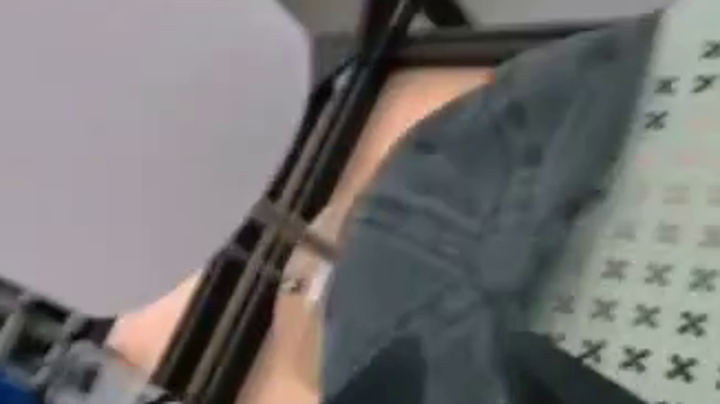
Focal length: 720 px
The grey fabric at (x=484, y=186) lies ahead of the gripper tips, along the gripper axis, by 0.122 metres.
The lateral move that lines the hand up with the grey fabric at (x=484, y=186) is 0.018 metres right.
